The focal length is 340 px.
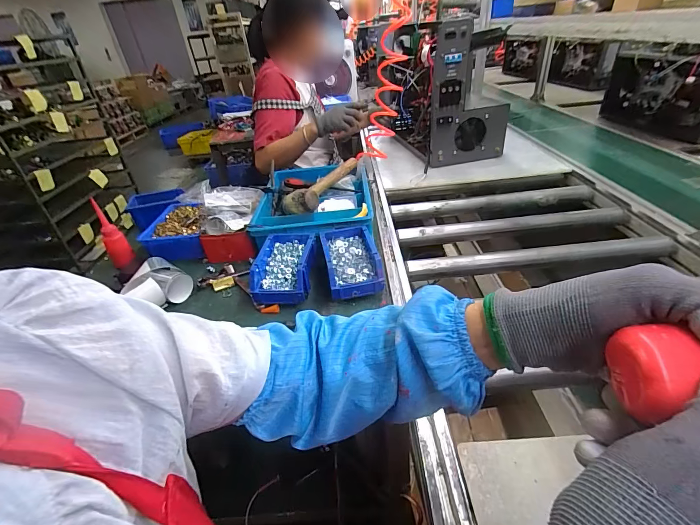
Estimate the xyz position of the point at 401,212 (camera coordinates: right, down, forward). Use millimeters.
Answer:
(160, -156, 1066)

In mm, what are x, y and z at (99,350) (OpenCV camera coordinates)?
(-149, 53, 205)

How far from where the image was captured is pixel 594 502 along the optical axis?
0.153 m

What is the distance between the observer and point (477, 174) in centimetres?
124.9

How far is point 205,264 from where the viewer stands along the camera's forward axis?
2.697ft

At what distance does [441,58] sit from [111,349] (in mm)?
1241

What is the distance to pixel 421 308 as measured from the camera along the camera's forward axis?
0.907 feet

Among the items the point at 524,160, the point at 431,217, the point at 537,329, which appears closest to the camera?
the point at 537,329

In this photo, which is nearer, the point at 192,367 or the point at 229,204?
the point at 192,367

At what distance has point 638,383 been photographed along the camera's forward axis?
0.176 meters

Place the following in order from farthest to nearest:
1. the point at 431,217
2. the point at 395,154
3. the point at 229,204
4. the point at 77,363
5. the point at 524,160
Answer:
1. the point at 395,154
2. the point at 524,160
3. the point at 431,217
4. the point at 229,204
5. the point at 77,363

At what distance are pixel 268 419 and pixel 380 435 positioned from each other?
60.1 centimetres

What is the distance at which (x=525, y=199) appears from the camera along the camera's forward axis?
42.12 inches

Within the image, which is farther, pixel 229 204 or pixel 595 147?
pixel 595 147

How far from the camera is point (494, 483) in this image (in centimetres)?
39.7

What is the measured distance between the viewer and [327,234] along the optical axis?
74.8 centimetres

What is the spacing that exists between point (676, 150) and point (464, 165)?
0.734 m

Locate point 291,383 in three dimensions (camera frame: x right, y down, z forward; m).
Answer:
(-0.049, 0.101, 0.289)

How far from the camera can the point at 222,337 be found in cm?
27.6

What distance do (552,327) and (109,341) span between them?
0.919 feet

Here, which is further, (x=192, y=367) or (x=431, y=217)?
(x=431, y=217)

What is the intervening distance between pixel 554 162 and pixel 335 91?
1.615 meters

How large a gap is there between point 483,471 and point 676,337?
312 millimetres
